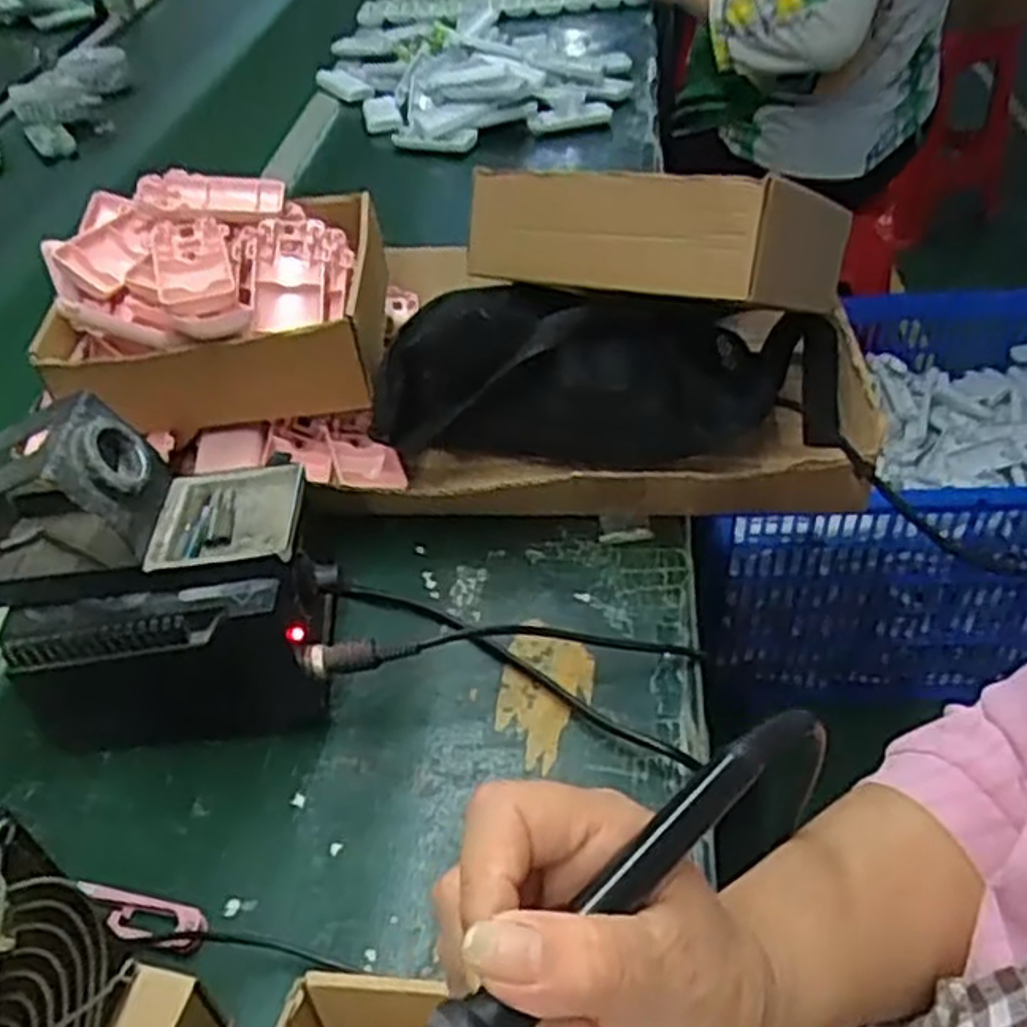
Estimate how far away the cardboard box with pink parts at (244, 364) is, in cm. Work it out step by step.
Edges: (29, 351), (387, 296)
Real size ≈ 25.2 cm
Size in pixels = √((387 − 29)² + (351 − 296)²) = 362 px
Focal length ≈ 960 px
Depth = focal length × real size / size in pixels = 960 × 25.2 / 362 = 66.8 cm
